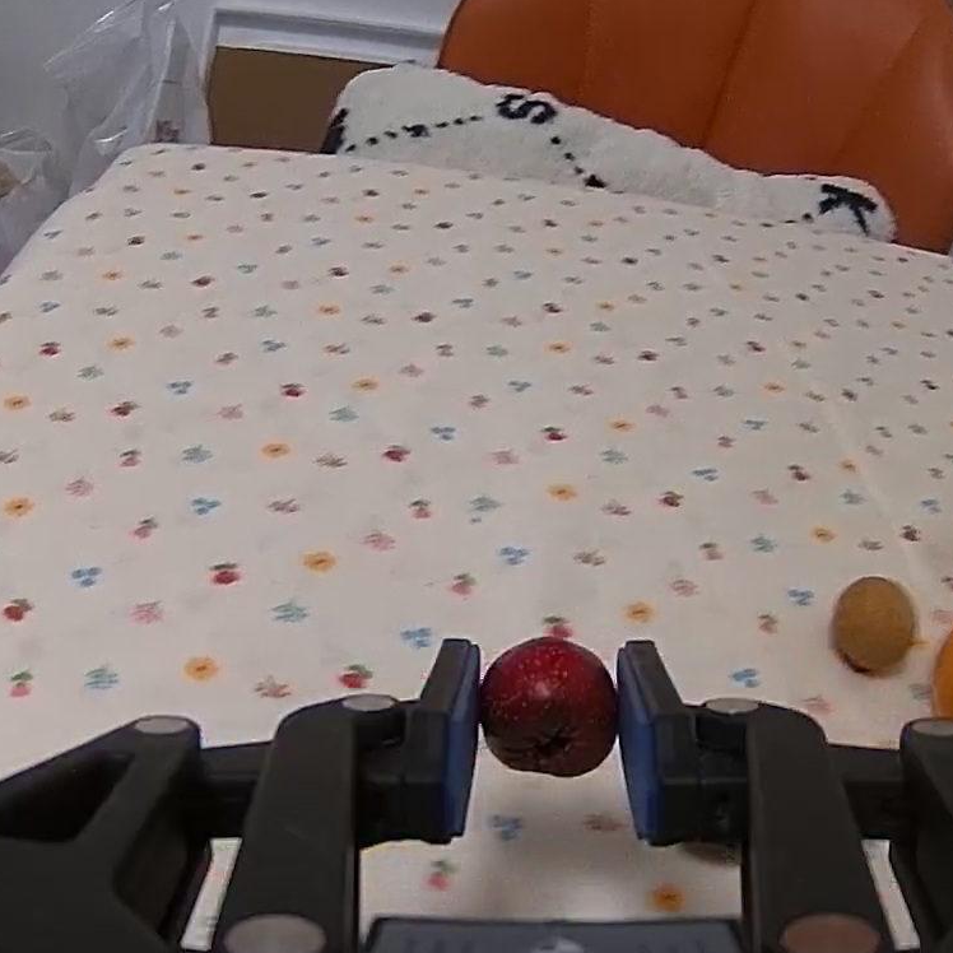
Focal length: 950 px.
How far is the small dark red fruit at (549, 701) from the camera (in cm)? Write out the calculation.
True size ≈ 2.2 cm
Edge pixels: (549, 636), (549, 775)
Size in pixels = 775 - 636 = 139 px
Distance = focal length * true size / size in pixels = 950 * 2.2 / 139 = 15.0 cm
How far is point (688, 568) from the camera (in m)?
0.28
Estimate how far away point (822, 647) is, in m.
0.27
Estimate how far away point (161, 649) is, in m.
0.22
